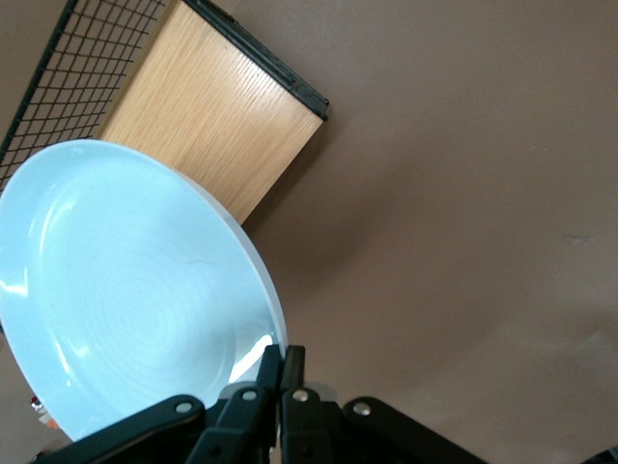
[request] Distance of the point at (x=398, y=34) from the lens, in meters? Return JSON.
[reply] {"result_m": 0.428}
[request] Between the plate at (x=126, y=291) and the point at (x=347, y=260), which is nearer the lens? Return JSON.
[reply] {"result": "plate at (x=126, y=291)"}
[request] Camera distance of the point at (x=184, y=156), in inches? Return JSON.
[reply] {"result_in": 13.1}
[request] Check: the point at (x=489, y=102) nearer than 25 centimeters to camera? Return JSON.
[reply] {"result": false}
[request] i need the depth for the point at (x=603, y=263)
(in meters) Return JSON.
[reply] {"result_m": 0.514}
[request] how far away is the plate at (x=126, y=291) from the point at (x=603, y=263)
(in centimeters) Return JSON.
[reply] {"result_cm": 59.5}
